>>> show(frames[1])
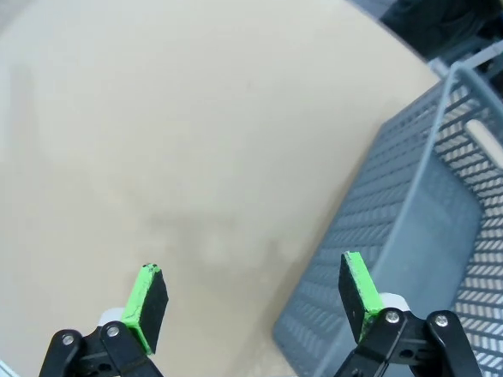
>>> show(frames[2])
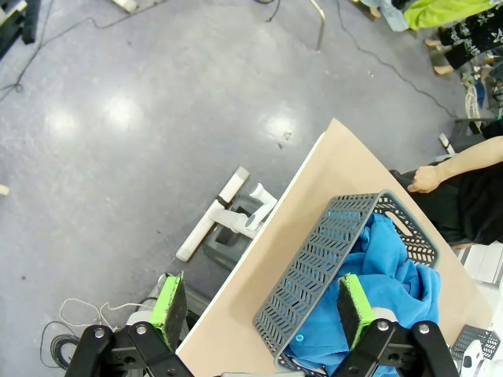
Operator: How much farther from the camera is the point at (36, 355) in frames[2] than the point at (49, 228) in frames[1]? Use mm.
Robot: 740
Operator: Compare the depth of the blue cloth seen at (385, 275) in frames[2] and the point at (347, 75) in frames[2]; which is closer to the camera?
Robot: blue cloth seen at (385, 275) in frames[2]
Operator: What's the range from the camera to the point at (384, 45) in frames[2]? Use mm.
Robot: 1672
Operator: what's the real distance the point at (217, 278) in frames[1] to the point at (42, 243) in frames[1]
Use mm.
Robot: 169
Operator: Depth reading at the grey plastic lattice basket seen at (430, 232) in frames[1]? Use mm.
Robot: 320
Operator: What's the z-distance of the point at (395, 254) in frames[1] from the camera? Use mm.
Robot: 306
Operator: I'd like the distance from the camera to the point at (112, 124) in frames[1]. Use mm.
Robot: 270
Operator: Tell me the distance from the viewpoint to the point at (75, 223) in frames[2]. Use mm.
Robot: 1089
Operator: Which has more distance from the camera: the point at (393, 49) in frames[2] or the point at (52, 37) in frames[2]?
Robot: point at (393, 49) in frames[2]
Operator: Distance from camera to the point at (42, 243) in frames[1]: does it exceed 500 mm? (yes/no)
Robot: No.
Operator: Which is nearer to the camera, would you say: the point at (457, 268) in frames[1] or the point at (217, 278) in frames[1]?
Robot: point at (217, 278) in frames[1]
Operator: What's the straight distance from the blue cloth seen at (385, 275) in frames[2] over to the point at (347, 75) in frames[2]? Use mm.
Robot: 1511
